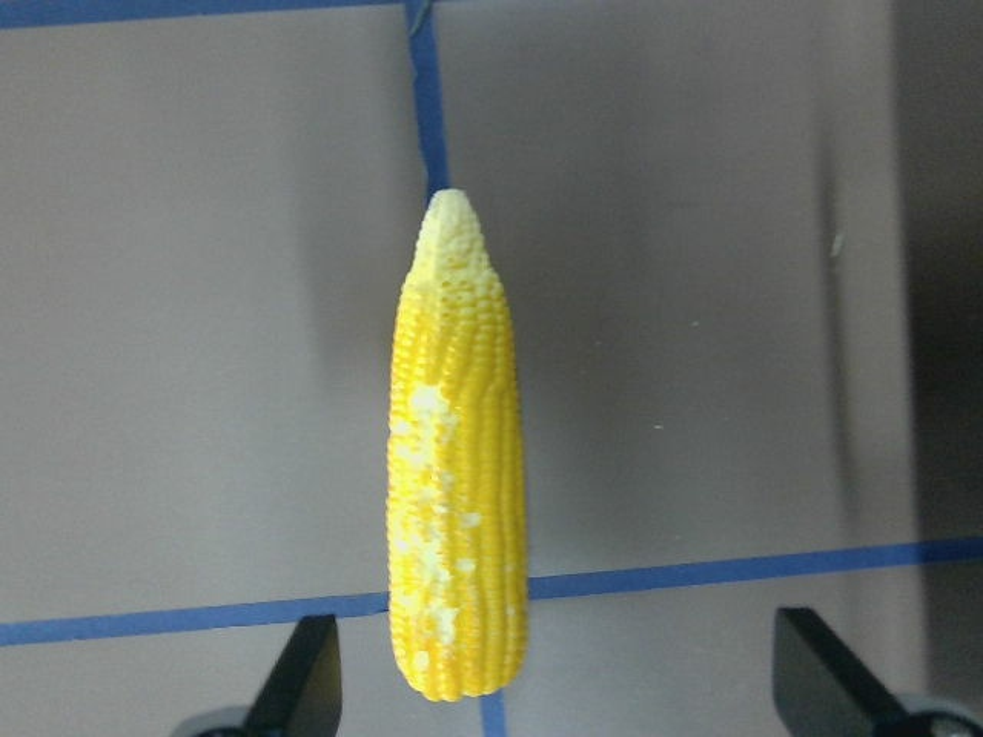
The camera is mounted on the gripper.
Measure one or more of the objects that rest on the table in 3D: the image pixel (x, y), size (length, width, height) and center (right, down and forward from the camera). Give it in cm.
yellow corn cob: [456, 505], [17.6, 4.8, 5.0], [-1.3, 2.7, 26.6] cm

